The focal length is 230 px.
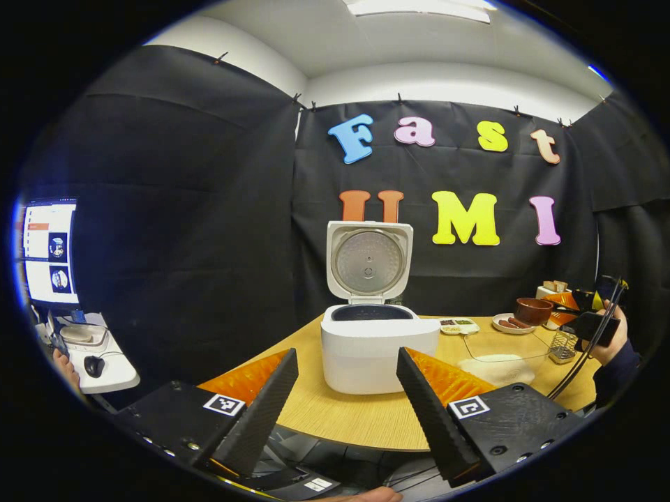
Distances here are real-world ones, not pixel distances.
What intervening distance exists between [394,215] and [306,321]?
0.782 m

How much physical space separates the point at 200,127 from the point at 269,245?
0.693 metres

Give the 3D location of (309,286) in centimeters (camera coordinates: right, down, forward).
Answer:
(-13.6, 21.3, 115.1)

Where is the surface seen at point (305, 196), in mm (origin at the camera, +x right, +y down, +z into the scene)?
(-159, -319, 1126)

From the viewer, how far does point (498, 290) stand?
2.794ft

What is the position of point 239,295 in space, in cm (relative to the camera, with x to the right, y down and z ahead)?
(-41.8, 21.4, 89.0)

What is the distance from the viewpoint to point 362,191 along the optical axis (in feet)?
3.571

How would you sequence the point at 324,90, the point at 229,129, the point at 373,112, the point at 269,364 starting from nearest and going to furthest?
1. the point at 269,364
2. the point at 229,129
3. the point at 373,112
4. the point at 324,90

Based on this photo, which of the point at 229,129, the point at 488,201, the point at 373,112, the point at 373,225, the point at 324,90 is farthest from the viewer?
the point at 324,90

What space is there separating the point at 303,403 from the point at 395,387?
18.6cm

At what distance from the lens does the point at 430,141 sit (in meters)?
0.985

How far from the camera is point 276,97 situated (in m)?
0.920

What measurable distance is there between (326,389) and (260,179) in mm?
962

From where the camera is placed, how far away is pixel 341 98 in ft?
3.697

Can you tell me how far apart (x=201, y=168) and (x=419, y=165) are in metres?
1.012

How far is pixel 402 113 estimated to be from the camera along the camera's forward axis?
1014 millimetres

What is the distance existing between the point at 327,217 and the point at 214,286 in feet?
2.143

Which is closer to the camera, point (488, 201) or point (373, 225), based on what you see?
point (373, 225)

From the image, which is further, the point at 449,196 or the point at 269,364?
the point at 449,196

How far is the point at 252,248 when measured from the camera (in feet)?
3.105

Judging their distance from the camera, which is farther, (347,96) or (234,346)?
(347,96)

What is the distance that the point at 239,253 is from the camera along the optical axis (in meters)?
0.892

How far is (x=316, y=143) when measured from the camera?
1.137m
